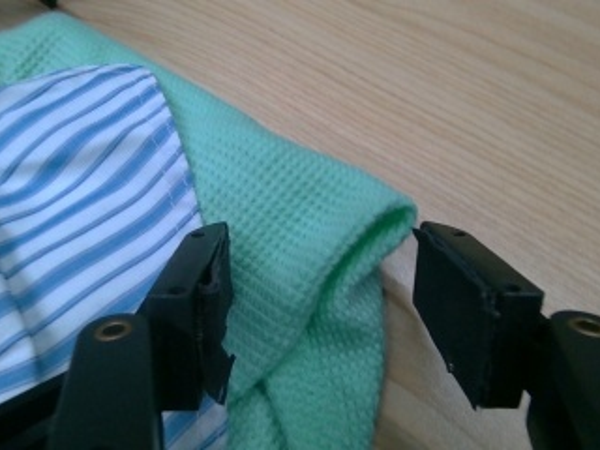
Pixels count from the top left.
The estimated depth of the green cloth at x=314, y=254 from the camera is 8.7 cm.
The nearer to the camera, of the striped cloth at x=32, y=207 and the surface at x=494, y=278, is the surface at x=494, y=278.
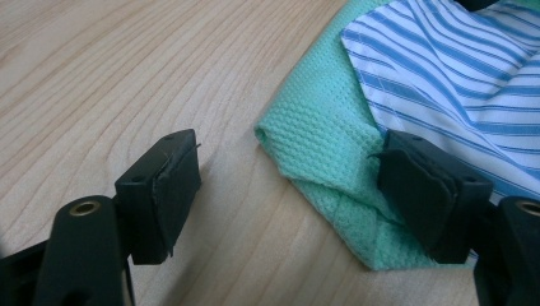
The estimated depth of the green cloth at x=319, y=166 from the camera is 8.9 cm.
The nearer to the camera, of the surface at x=166, y=182 and the surface at x=215, y=191, is the surface at x=166, y=182.
